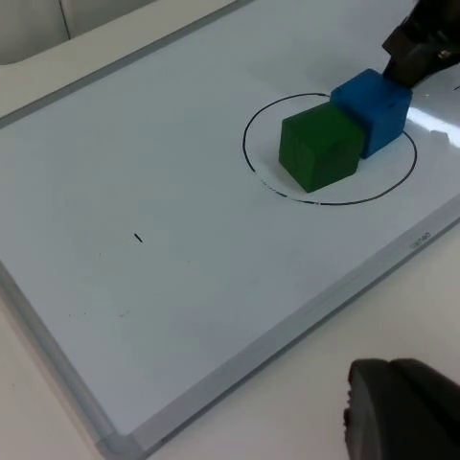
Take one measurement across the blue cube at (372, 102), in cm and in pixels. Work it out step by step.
Physical size ≈ 6.6 cm
Edges: (356, 75), (395, 138)
Size in the image = sqrt((395 - 356)^2 + (138 - 75)^2) = 74 px
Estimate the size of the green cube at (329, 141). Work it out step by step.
Physical size ≈ 7.3 cm
Edges: (281, 162), (361, 129)
Size in the image = sqrt((361 - 281)^2 + (162 - 129)^2) = 87 px
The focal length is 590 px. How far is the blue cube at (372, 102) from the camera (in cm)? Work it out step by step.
Depth = focal length * physical size / size in the image = 590 * 6.6 / 74 = 52.6 cm
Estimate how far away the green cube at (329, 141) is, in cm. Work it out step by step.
Depth = focal length * physical size / size in the image = 590 * 7.3 / 87 = 49.5 cm
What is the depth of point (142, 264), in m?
0.487
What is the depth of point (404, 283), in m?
0.451
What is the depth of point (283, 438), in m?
0.384
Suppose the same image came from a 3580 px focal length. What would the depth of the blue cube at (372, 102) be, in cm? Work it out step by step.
Depth = focal length * physical size / size in the image = 3580 * 6.6 / 74 = 319.3 cm
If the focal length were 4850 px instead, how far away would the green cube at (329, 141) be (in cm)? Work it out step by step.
Depth = focal length * physical size / size in the image = 4850 * 7.3 / 87 = 407.0 cm
